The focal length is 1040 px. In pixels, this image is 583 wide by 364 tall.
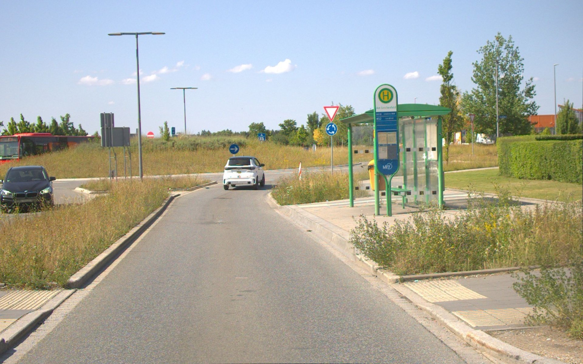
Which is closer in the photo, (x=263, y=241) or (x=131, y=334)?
(x=131, y=334)

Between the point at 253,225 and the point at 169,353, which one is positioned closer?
the point at 169,353

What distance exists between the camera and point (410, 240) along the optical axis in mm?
13457

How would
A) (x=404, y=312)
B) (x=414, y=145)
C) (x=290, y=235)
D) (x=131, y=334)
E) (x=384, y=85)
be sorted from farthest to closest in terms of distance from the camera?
(x=414, y=145), (x=384, y=85), (x=290, y=235), (x=404, y=312), (x=131, y=334)

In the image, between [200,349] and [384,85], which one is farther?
[384,85]

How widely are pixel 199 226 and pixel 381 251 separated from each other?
12.1m

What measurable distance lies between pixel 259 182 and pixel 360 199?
17.7m

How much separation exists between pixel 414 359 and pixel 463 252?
5154mm

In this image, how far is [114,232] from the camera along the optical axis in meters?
18.7

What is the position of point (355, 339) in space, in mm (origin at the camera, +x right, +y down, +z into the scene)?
(573, 1392, 9048)

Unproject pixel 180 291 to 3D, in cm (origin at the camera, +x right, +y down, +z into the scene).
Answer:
(-129, 133, 1229)

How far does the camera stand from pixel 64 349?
860 centimetres

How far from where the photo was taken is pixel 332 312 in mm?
10570

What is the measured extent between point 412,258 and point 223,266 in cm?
332

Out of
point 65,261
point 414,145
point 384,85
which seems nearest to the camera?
point 65,261

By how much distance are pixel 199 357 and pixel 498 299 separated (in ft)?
12.8

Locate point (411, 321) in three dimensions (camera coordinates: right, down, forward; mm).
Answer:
(1174, 1368, 10016)

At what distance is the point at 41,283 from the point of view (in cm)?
1235

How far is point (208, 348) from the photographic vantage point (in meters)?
8.57

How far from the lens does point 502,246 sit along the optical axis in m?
14.6

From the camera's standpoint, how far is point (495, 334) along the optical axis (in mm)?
8653

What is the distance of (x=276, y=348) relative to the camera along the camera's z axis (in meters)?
8.55

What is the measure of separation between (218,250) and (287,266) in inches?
123
